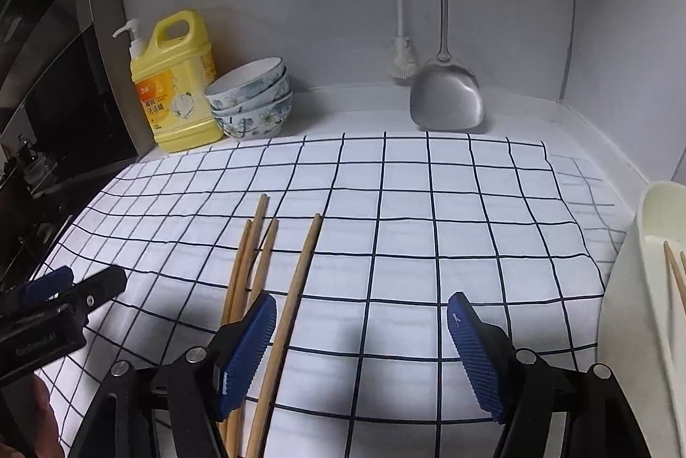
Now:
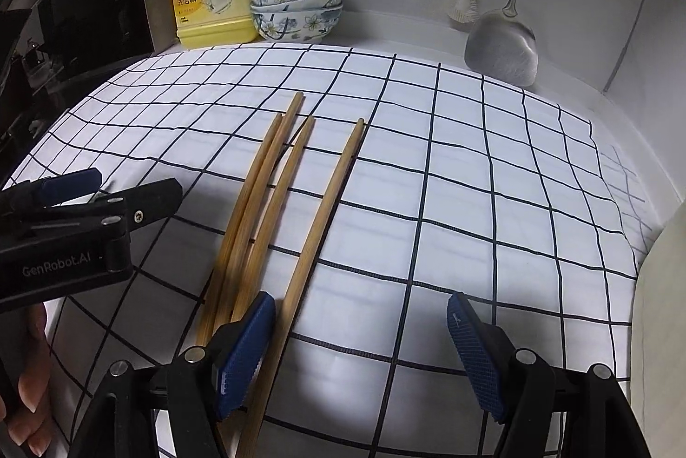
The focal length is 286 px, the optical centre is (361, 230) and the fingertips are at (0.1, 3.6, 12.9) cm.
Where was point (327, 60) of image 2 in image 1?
[284, 154]
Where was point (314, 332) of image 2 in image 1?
[291, 401]
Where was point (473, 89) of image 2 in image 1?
[419, 150]
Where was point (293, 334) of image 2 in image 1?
[276, 405]
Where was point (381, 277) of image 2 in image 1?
[338, 354]
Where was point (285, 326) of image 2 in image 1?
[269, 399]
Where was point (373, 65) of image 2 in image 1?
[325, 151]
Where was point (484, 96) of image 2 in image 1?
[430, 155]
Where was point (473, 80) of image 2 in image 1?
[418, 141]
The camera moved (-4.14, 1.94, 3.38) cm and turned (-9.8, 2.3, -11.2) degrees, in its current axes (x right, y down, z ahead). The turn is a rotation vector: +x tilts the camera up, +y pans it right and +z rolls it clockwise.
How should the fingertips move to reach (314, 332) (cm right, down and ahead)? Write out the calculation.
In image 1: (291, 401)
Lens distortion: too large to triangulate
Depth: about 11.8 cm
Right of the camera: about -2.1 cm
Down from the camera: about 4.4 cm
From the fingertips = (right, down, depth) - fingertips = (-2.1, 4.4, 11.8) - (0.1, 3.6, 12.9) = (-2.2, 0.8, -1.1) cm
Between the fingers? maybe
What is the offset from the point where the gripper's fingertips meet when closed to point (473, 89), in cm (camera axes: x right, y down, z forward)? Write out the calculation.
In image 1: (419, 150)
Lens distortion: too large to triangulate
Depth: about 24.4 cm
Right of the camera: about 11.1 cm
Down from the camera: about -14.1 cm
From the fingertips = (right, down, depth) - fingertips = (11.1, -14.1, 24.4) - (0.1, 3.6, 12.9) = (11.0, -17.7, 11.5) cm
Between the fingers? no
